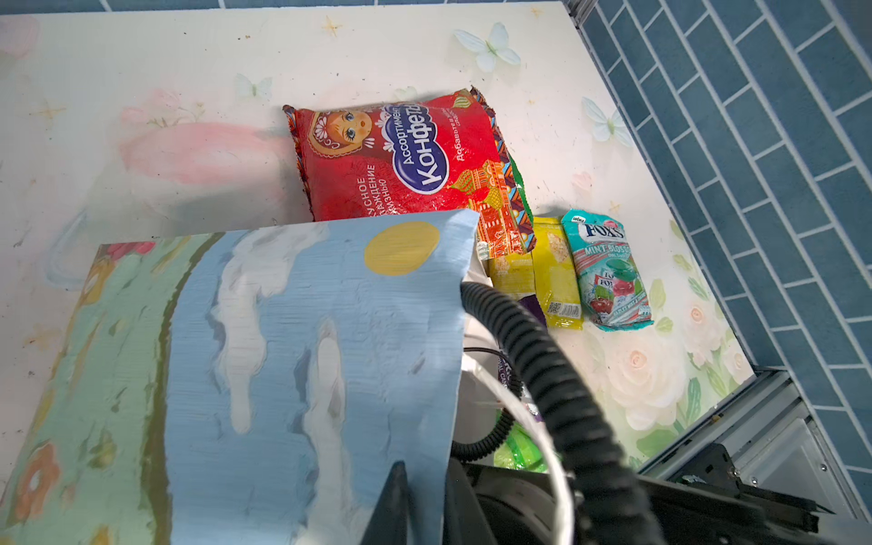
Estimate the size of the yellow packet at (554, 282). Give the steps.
Physical span ≈ 14.0 cm
Opposite edges: (543, 217), (563, 327)
Span in the image = sqrt((563 - 543)^2 + (327 - 217)^2) = 112 px
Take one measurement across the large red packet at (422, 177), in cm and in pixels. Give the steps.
Physical span ≈ 22.4 cm
Opposite edges: (305, 189), (512, 169)
Span in the image = sqrt((512 - 305)^2 + (189 - 169)^2) = 208 px
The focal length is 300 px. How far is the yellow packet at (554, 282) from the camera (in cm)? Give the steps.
Distance from the camera = focal length * physical span / span in the image = 300 * 14.0 / 112 = 37.5 cm
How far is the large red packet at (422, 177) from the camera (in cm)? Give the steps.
Distance from the camera = focal length * physical span / span in the image = 300 * 22.4 / 208 = 32.3 cm
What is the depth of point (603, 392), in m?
0.402
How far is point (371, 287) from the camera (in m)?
0.113
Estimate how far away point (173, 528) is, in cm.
10.5
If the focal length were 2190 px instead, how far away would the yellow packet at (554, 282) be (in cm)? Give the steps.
Distance from the camera = focal length * physical span / span in the image = 2190 * 14.0 / 112 = 273.8 cm
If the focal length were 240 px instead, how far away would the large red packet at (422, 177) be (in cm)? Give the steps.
Distance from the camera = focal length * physical span / span in the image = 240 * 22.4 / 208 = 25.8 cm
